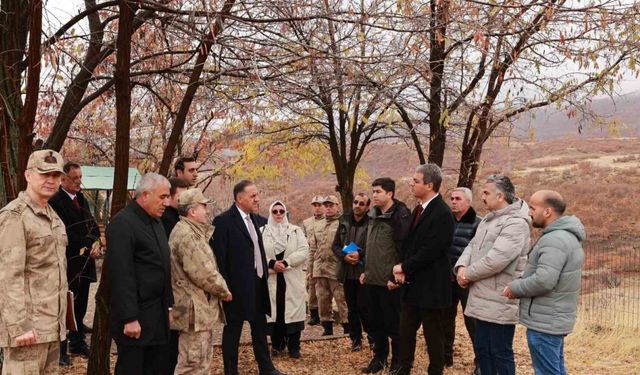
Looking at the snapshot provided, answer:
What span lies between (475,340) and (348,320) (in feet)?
8.50

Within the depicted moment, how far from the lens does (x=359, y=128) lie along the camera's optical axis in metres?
10.7

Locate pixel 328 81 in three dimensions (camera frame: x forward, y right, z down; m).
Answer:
(6.52, 0.09, -1.12)

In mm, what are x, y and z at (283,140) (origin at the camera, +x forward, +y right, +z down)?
(12352, -732, -943)

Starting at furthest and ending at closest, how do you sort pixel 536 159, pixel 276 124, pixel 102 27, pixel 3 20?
pixel 536 159 → pixel 276 124 → pixel 102 27 → pixel 3 20

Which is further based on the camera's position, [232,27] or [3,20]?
[232,27]

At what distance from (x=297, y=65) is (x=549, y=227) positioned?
2.99 metres

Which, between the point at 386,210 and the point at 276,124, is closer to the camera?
the point at 386,210

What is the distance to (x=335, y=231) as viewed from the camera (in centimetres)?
825

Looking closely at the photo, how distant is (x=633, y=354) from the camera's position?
747 centimetres

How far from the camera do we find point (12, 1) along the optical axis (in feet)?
15.7

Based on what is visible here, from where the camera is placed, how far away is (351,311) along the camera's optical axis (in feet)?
24.1

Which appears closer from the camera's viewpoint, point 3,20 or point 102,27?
point 3,20

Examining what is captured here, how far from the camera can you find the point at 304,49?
18.0 ft

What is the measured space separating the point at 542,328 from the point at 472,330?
1829 mm

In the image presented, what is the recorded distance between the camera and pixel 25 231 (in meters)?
3.70

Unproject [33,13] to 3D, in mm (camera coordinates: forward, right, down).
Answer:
(4016, -1869, -1135)

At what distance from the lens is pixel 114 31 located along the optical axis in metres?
7.18

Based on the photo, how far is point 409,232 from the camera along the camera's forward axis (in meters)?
5.58

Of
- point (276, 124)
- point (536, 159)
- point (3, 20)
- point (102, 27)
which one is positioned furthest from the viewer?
point (536, 159)

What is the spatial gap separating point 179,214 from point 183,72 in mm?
1483

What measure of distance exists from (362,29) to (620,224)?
30781 mm

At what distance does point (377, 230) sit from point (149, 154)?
6.25m
